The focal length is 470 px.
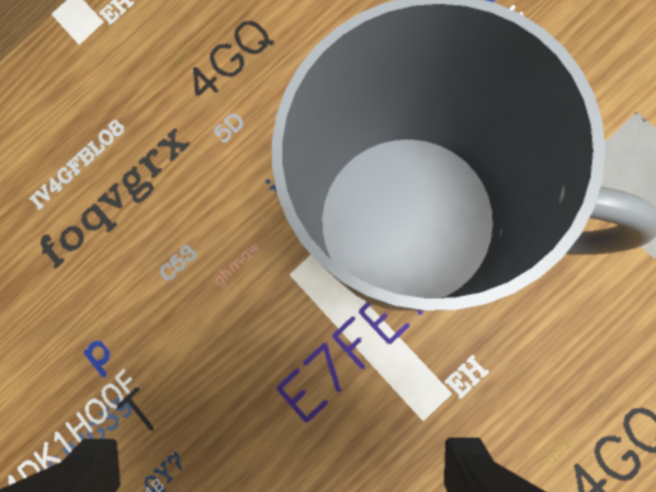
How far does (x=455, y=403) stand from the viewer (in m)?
0.230

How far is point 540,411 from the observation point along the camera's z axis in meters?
0.226

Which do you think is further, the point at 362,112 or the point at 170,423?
the point at 170,423

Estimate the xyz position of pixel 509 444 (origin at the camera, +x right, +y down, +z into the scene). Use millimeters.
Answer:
(86, 94, 225)

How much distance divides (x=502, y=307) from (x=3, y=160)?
0.286 m

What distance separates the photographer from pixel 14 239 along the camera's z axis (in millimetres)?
264

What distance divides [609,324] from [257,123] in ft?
0.673

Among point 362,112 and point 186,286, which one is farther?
point 186,286

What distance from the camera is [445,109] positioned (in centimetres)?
20.4

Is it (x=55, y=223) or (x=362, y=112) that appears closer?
(x=362, y=112)

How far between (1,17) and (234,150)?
1075 millimetres

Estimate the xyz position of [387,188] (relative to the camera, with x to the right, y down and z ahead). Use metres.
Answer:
(0.030, -0.029, 0.244)

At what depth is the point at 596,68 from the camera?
0.246 meters

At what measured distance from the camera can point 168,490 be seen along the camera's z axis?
0.237 metres

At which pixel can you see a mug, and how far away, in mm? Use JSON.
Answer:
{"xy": [446, 155], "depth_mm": 243}

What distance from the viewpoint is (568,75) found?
0.133m

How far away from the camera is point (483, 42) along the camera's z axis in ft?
0.494

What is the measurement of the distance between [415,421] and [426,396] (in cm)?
1.3
